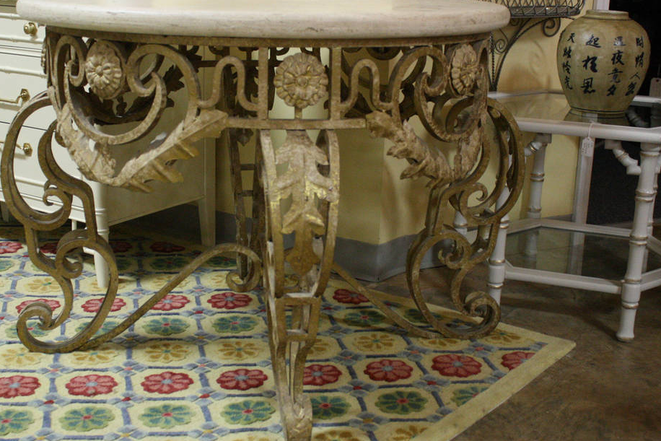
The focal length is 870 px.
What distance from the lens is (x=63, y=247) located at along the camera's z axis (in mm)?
2049

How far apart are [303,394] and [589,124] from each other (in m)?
1.07

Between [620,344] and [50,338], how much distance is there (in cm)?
145

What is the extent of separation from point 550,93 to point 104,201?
1382 mm

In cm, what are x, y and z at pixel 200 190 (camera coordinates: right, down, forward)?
(-42, -10, 283)

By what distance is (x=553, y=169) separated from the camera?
3.03 metres

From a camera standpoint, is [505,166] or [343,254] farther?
[343,254]

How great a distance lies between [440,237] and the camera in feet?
7.15

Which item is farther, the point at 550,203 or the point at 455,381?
the point at 550,203

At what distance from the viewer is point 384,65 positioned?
97.9 inches

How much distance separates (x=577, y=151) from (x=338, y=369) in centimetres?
145

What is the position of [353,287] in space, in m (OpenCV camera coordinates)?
(0.05, 0.16, 2.12)

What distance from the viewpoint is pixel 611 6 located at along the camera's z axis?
216 inches

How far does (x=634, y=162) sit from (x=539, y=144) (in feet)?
1.04

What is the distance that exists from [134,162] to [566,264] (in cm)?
156

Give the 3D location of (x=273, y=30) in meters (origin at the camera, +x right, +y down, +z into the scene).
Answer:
(-0.10, -0.33, 1.51)

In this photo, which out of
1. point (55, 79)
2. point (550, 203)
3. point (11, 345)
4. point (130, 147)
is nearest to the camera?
point (55, 79)

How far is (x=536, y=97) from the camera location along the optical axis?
2.66 m

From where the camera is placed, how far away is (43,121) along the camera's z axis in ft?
8.39

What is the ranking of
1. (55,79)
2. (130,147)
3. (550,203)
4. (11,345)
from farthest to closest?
1. (550,203)
2. (130,147)
3. (11,345)
4. (55,79)

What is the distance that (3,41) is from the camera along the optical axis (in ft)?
8.52

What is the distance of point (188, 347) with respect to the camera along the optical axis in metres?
2.14
